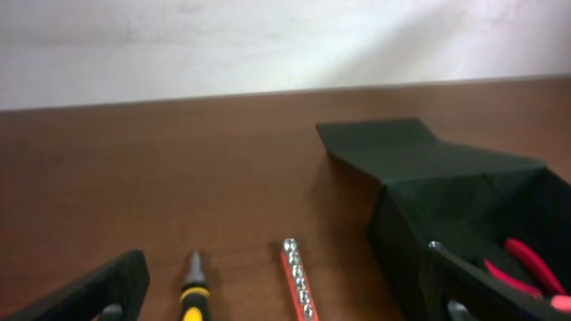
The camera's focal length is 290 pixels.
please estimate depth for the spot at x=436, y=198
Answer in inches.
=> approximately 12.9 inches
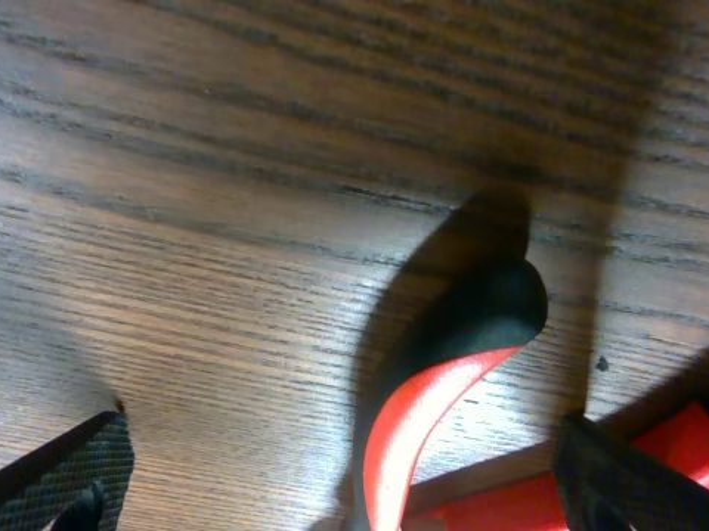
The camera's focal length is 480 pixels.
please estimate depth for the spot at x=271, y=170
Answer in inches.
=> approximately 2.6 inches
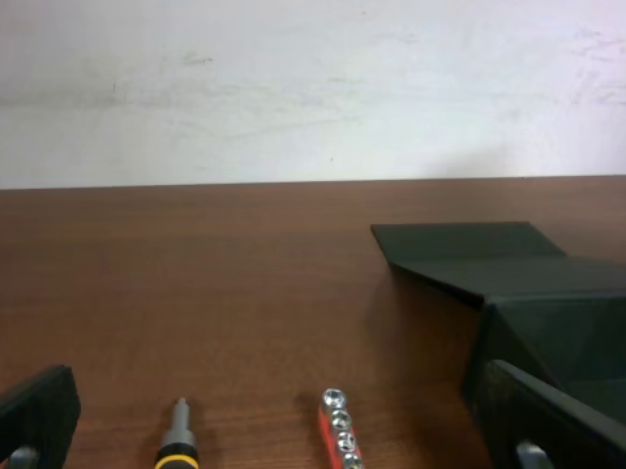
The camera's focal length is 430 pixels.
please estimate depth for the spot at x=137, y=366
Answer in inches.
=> approximately 12.6 inches
